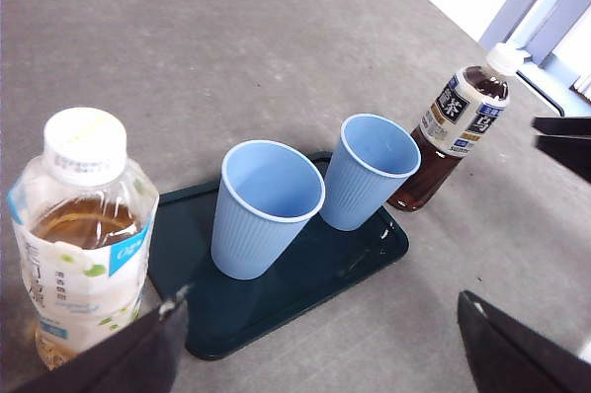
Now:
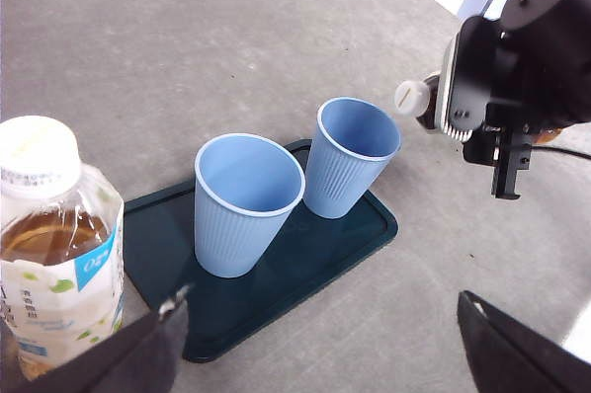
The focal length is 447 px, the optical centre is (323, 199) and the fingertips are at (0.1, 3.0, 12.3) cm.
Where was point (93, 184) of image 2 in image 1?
[133, 176]
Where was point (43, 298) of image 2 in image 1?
[75, 281]
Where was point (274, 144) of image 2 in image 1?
[298, 153]
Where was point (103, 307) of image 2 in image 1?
[127, 295]
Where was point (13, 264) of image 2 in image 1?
[54, 245]
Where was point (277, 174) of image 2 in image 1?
[298, 182]
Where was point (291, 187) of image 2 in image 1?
[311, 196]
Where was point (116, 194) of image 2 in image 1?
[152, 187]
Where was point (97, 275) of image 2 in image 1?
[127, 264]
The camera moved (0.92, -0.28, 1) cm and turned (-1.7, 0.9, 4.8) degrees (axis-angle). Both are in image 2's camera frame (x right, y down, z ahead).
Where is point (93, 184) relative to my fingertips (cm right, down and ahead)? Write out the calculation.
Match in image 1: (133, 176)
Lens distortion: small
With the camera's turn undone = (133, 176) rotated by (1.7, -0.9, -4.8) degrees = (123, 179)
Disparity in x = 123 − 93 = 30 px
Pixels from centre = 123 − 323 = -200 px
Depth = (focal length × move right − pixels from centre × move ahead) ÷ disparity = (447 × 0.92 − (-200) × 1) ÷ 30 = (411.24 − (-200)) ÷ 30 = 611.24 ÷ 30 = 20.4 cm
Right of the camera = (x − centre x) × depth ÷ focal length = (93 − 323) × 20.4 ÷ 447 = -10.5 cm
Down from the camera = (y − centre y) × depth ÷ focal length = (184 − 199) × 20.4 ÷ 447 = -0.7 cm
From the fingertips = (right, down, depth) − fingertips = (-10.5, -0.7, 20.4) − (0.1, 3.0, 12.3) = (-10.6, -3.7, 8.1) cm
If I closed now, would that point be between the fingertips? no
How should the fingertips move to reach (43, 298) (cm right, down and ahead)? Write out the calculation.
Match in image 1: (75, 281)
Lens distortion: small
With the camera's turn undone = (75, 281) rotated by (1.7, -0.9, -4.8) degrees = (74, 289)
Disparity in x = 74 − 43 = 31 px
Pixels from centre = 74 − 323 = -249 px
Depth = (focal length × move right − pixels from centre × move ahead) ÷ disparity = (447 × 0.92 − (-249) × 1) ÷ 31 = (411.24 − (-249)) ÷ 31 = 660.24 ÷ 31 = 21.3 cm
Right of the camera = (x − centre x) × depth ÷ focal length = (43 − 323) × 21.3 ÷ 447 = -13.3 cm
Down from the camera = (y − centre y) × depth ÷ focal length = (298 − 199) × 21.3 ÷ 447 = 4.7 cm
From the fingertips = (right, down, depth) − fingertips = (-13.3, 4.7, 21.3) − (0.1, 3.0, 12.3) = (-13.4, 1.7, 9.0) cm
If I closed now, would that point be between the fingertips? no
